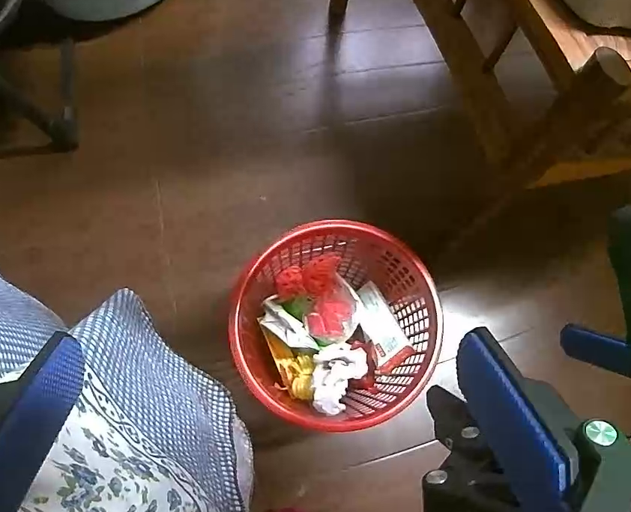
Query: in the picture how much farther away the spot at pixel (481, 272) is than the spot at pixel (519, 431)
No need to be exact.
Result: about 59 centimetres
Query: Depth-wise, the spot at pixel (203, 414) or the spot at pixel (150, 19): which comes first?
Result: the spot at pixel (203, 414)
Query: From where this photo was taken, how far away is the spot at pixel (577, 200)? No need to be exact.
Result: about 73 centimetres
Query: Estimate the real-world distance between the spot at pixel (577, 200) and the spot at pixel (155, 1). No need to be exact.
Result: about 87 centimetres
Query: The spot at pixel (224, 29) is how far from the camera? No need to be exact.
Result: about 77 centimetres
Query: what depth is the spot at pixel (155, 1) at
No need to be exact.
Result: about 75 centimetres
